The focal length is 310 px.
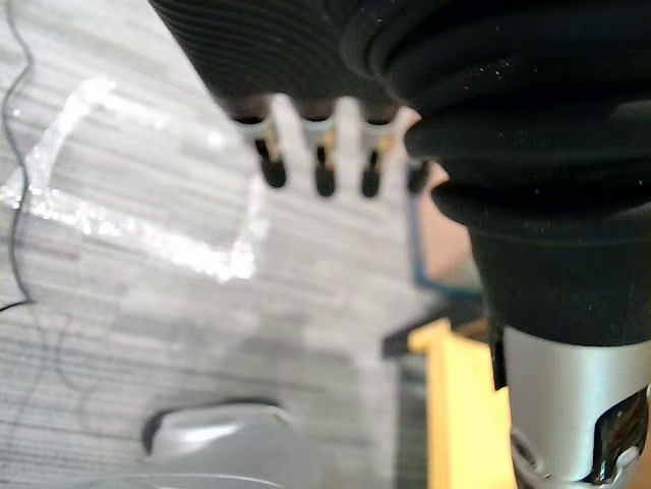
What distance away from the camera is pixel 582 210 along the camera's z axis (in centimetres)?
4.6

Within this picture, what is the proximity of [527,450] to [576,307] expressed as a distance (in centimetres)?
5.1

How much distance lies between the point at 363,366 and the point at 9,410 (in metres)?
0.48

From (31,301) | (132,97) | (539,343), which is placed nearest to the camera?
(539,343)

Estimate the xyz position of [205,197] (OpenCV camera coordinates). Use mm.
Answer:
(-241, -110, 574)

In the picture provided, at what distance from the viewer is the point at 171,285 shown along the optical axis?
1.594ft

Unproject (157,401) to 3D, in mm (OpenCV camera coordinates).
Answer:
(-241, 199, 416)

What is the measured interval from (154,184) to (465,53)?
2.008ft

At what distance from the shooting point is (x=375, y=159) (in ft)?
0.49

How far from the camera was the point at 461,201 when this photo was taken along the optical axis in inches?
2.46

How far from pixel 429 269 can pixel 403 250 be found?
0.10m

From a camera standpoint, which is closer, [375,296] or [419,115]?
[419,115]

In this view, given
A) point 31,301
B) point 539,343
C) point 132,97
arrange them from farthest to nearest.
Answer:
1. point 132,97
2. point 31,301
3. point 539,343

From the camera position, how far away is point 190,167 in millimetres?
587

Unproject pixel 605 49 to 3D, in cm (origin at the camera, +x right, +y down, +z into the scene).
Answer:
(3.4, -2.6, 3.8)

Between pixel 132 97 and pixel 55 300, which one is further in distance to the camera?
pixel 132 97

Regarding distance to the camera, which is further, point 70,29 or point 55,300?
point 70,29

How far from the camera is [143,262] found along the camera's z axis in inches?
19.12

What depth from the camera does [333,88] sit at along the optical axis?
0.286 ft

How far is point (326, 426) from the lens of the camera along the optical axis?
18.77 inches

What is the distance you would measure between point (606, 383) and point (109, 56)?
0.87 metres

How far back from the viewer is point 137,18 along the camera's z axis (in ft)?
2.26

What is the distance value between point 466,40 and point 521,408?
0.08 metres
